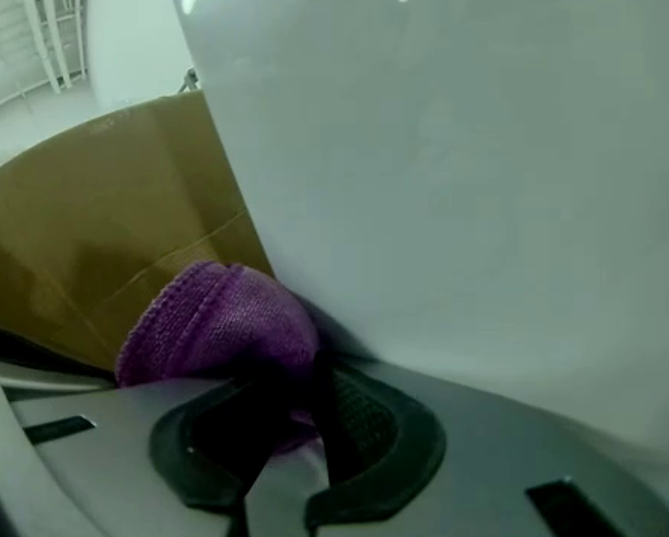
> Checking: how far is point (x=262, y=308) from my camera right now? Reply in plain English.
Point (x=262, y=308) appears at a camera distance of 9.0 cm.
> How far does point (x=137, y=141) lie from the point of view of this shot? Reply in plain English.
The z-distance from the camera to point (x=137, y=141) is 11.5 cm.
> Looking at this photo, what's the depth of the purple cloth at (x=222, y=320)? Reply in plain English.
The camera sees the purple cloth at (x=222, y=320) at a depth of 8.1 cm.
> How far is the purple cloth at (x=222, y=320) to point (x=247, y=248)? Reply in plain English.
The Euclidean distance from the purple cloth at (x=222, y=320) to point (x=247, y=248) measures 14.7 cm.
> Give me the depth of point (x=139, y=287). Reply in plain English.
In this image, the depth of point (x=139, y=287) is roughly 14.7 cm.
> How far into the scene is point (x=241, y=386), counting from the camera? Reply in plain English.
Point (x=241, y=386) appears at a camera distance of 7.5 cm.
